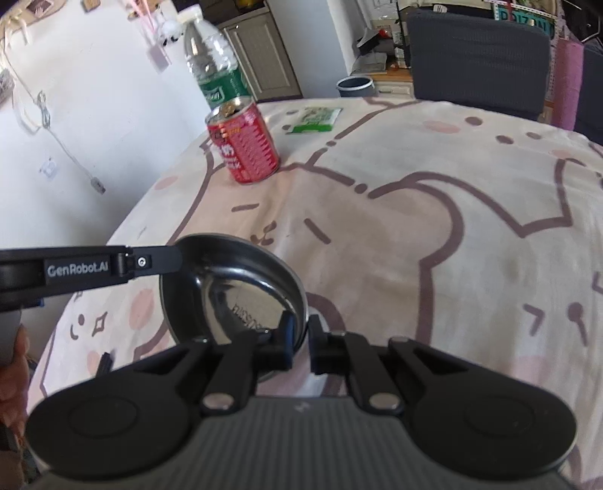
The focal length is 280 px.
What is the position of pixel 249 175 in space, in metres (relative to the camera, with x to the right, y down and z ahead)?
(-0.061, -0.096, 0.321)

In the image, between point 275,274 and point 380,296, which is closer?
point 275,274

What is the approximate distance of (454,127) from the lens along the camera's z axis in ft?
0.955

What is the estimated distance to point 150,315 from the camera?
0.260 m

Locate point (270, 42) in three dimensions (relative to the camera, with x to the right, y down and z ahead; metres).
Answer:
(-0.232, -1.620, 1.669)

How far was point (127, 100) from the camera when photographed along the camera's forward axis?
65.9 centimetres

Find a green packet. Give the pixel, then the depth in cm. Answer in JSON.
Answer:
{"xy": [314, 118], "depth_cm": 38.1}

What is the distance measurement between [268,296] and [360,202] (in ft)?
0.442

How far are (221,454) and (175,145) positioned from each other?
103.6 centimetres

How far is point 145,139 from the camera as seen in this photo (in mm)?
766

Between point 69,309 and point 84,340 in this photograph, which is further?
point 69,309

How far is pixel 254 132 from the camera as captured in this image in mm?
287

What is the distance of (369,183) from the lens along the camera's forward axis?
27.4 centimetres

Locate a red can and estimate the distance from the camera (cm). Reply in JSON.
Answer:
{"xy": [245, 141], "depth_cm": 28.6}

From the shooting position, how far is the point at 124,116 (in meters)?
0.671

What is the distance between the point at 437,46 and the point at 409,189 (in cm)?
55.1

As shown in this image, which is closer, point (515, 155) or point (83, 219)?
point (515, 155)

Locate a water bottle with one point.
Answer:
(213,66)

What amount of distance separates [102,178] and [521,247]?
0.957 m

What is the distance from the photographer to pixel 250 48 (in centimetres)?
177.1

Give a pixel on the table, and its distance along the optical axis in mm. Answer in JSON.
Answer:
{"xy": [433, 225], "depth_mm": 224}
